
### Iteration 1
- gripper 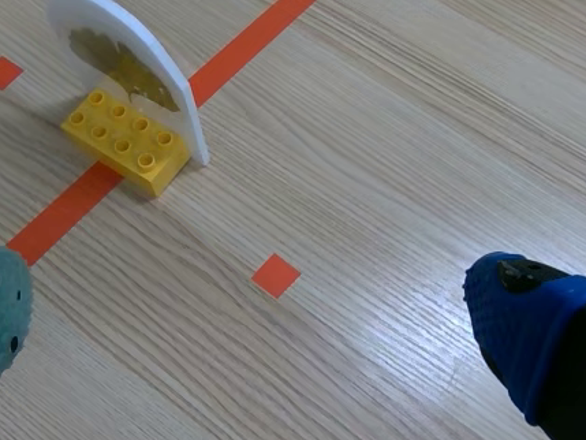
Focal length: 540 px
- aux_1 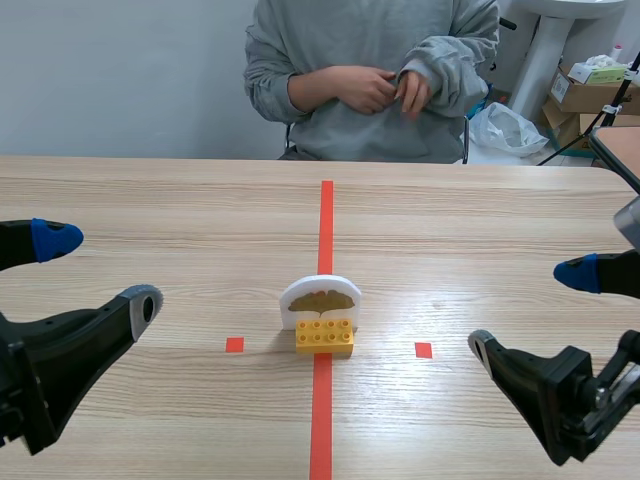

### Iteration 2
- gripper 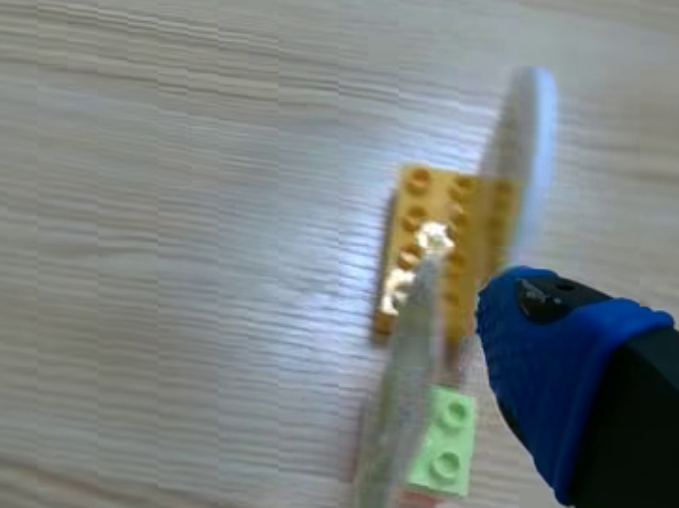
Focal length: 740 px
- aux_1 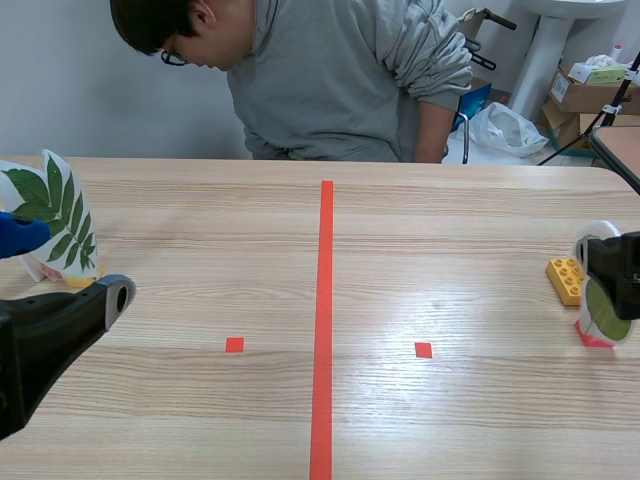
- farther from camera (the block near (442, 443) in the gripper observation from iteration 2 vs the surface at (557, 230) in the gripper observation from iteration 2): The surface at (557, 230) in the gripper observation from iteration 2.
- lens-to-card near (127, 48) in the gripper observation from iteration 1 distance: 10.0 inches.
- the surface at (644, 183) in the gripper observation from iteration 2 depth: 13.6 inches.
